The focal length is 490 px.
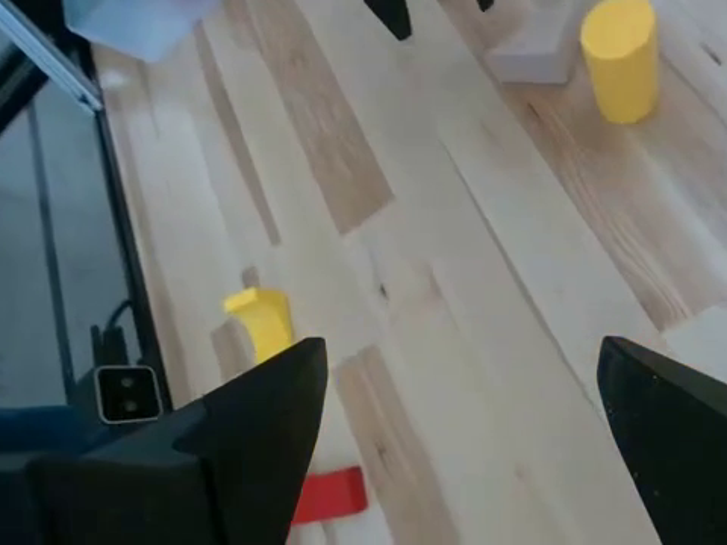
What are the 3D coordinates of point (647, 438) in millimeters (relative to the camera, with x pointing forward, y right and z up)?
(81, 50, -29)

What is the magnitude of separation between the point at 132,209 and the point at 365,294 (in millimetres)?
271

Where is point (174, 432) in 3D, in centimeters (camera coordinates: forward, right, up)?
(6.7, -2.4, -2.1)

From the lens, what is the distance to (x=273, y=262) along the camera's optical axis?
1.190 ft

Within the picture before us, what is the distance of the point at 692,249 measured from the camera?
0.710 feet

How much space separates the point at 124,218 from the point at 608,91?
16.42 inches

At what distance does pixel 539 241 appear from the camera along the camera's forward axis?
10.16 inches

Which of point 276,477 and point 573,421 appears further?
point 573,421

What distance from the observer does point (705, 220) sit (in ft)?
0.71

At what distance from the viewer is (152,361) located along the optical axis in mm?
408

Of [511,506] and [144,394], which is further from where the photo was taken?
[144,394]

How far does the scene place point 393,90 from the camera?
332mm

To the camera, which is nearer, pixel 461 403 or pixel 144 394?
pixel 461 403

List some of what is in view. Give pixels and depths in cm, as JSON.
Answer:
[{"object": "pale wood block", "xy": [532, 59], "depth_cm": 25.3}]

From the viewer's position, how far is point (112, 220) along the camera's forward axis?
0.48m

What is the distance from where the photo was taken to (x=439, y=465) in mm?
266

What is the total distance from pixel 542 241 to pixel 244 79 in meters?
0.29

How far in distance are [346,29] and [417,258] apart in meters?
0.19
